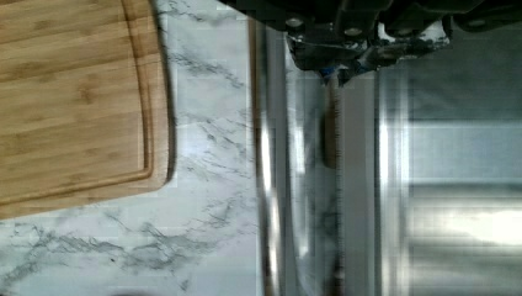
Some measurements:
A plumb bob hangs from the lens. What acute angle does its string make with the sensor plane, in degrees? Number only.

84

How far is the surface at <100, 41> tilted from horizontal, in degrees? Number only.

2

